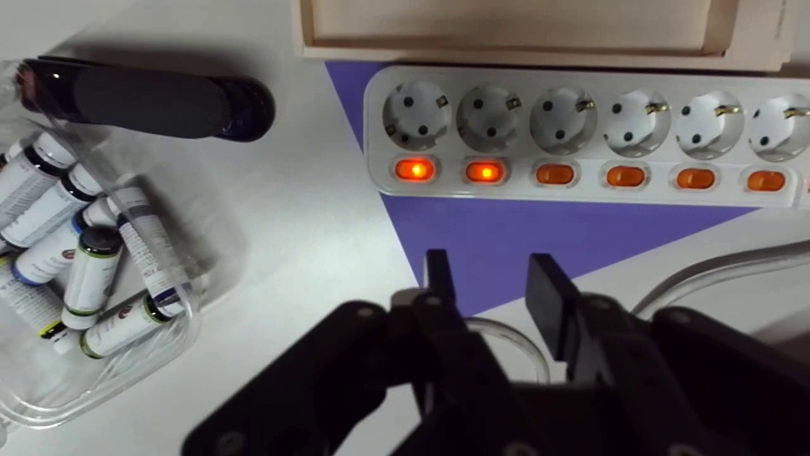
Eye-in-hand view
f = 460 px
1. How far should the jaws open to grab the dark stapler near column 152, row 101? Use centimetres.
about 3.4 centimetres
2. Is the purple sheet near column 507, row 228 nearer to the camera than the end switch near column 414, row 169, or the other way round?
the end switch
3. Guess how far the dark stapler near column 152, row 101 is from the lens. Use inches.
about 9.7 inches
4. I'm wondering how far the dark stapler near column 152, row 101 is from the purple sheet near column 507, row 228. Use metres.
about 0.228 metres
